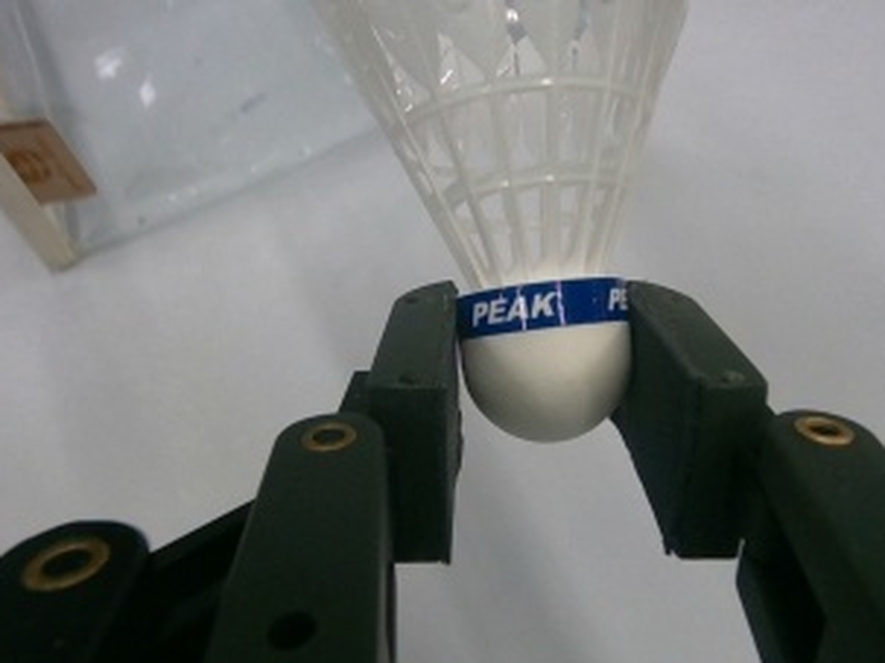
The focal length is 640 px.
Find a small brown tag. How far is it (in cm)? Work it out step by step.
Location: (36, 165)
Opposite edges: (15, 124), (72, 199)
Apparent span = sqrt((72 - 15)**2 + (199 - 124)**2) = 94 px
Actual span ~ 2.8 cm
Depth = focal length * actual span / apparent span = 640 * 2.8 / 94 = 19.1 cm
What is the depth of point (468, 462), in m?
0.198
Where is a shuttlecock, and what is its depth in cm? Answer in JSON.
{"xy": [535, 220], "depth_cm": 9.8}
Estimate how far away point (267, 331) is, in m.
0.218
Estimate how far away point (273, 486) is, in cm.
6.5
